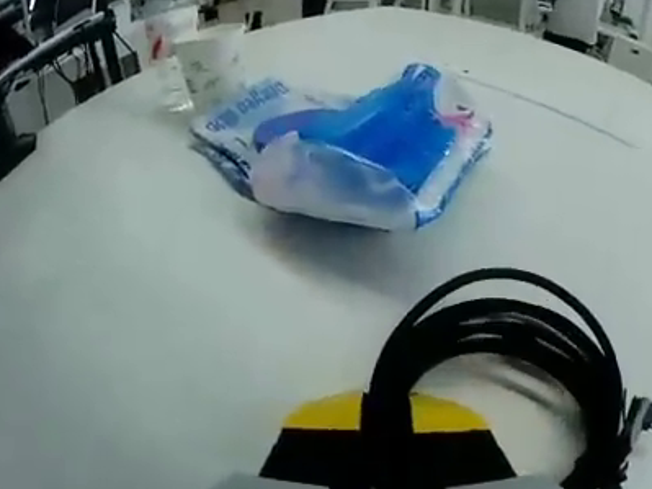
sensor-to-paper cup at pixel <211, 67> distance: 26.7 centimeters.
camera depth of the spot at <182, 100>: 33.9 centimeters.
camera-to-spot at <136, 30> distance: 145.8 centimeters.
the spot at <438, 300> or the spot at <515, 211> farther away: The spot at <515, 211>.
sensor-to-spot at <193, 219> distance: 20.6 centimeters.
